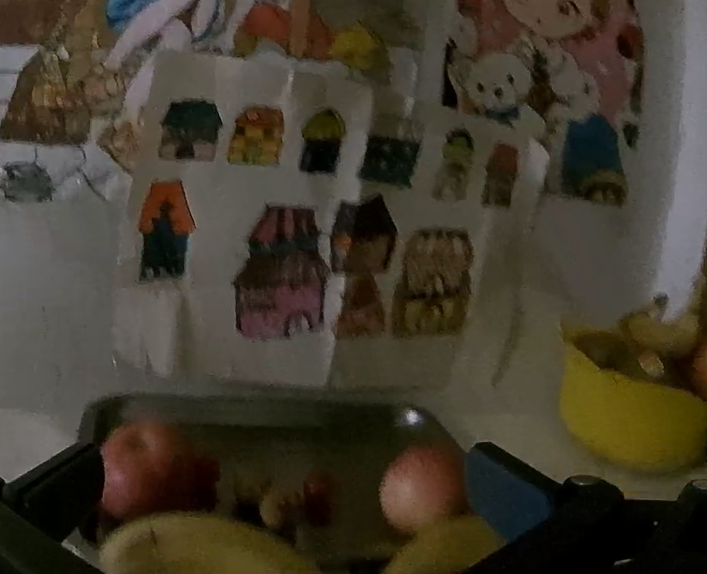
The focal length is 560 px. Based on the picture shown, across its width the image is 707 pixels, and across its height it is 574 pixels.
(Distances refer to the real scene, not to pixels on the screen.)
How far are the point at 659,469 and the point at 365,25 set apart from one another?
47.7 cm

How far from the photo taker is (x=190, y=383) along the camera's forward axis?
0.460 meters

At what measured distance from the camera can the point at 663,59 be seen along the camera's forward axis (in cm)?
56.1

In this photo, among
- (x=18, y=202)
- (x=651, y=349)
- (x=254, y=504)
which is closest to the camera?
(x=254, y=504)

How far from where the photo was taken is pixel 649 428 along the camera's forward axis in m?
0.434

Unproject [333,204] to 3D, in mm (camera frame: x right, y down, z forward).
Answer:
(-16, -69, 462)

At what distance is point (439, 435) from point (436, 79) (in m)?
0.315

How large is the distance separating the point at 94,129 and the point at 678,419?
0.536 meters

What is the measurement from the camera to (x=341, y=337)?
19.15 inches

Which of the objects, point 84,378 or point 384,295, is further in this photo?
point 384,295

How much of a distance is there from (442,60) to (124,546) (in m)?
0.448

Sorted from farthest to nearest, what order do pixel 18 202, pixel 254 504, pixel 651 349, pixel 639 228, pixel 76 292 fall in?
pixel 639 228, pixel 651 349, pixel 76 292, pixel 18 202, pixel 254 504

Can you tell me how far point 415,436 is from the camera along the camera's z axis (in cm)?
49.7

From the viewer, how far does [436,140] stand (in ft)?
1.587

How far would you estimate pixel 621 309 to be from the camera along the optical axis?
0.621 meters

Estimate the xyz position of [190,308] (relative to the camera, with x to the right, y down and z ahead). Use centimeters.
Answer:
(-13.2, 1.7, 44.4)

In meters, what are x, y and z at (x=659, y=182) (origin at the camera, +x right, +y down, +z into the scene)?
(0.373, -0.128, 0.599)

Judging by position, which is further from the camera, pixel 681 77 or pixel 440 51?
pixel 681 77

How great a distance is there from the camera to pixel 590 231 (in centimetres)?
57.5

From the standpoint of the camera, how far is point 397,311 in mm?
503

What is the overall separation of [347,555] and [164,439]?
134 mm

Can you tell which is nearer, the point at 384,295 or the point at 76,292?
the point at 76,292

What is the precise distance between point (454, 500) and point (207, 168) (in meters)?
0.303
